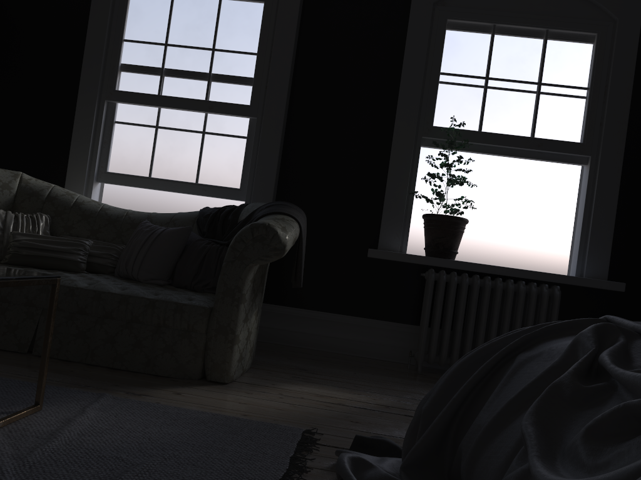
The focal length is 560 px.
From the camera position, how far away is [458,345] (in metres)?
4.28

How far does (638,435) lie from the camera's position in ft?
3.47

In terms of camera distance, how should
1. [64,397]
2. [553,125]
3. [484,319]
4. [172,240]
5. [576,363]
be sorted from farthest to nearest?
1. [553,125]
2. [484,319]
3. [172,240]
4. [64,397]
5. [576,363]

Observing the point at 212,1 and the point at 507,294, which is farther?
the point at 212,1

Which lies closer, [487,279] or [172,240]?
[172,240]

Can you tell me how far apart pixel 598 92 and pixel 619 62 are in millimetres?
272

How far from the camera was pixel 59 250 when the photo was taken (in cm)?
378

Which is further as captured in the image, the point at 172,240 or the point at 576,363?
the point at 172,240

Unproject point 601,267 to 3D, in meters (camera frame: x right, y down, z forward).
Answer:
(2.24, 0.13, 4.44)

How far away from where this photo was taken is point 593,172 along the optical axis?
4505mm

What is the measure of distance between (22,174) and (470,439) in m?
3.99

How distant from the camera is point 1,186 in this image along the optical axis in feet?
13.6

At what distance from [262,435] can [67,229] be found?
106 inches

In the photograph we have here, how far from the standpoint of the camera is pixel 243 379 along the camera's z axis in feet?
10.9

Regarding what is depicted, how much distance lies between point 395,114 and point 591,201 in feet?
5.73

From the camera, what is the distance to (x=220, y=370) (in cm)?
313

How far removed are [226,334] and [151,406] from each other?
69 cm

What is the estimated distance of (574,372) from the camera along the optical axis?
4.55ft

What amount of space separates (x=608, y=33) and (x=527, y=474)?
438 centimetres

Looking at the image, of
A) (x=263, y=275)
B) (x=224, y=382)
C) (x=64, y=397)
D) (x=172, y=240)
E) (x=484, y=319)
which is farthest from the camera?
(x=484, y=319)

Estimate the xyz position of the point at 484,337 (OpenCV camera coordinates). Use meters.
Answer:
(1.32, 0.70, 4.47)

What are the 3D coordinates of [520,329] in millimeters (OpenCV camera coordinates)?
(807, 318, 2240)

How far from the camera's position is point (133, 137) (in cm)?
493
